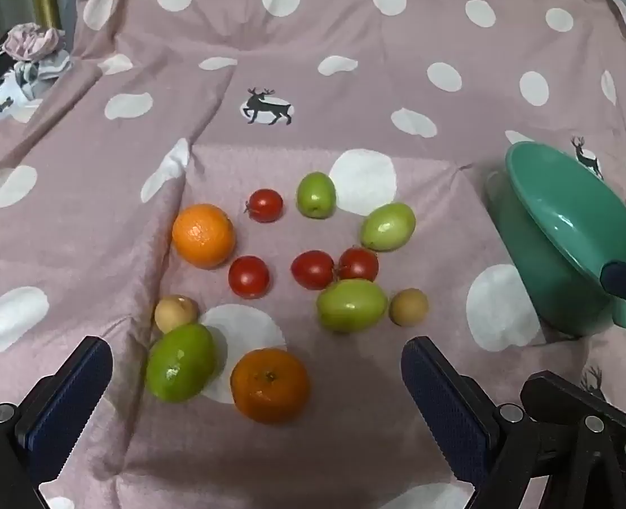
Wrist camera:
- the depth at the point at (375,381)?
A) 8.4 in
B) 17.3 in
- A)
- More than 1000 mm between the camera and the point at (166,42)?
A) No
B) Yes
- A)
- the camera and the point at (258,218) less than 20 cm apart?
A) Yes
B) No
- B)
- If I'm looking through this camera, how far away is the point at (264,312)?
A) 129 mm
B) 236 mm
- B)
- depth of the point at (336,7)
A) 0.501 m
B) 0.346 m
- A)
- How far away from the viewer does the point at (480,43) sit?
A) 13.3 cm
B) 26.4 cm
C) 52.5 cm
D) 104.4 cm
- C)
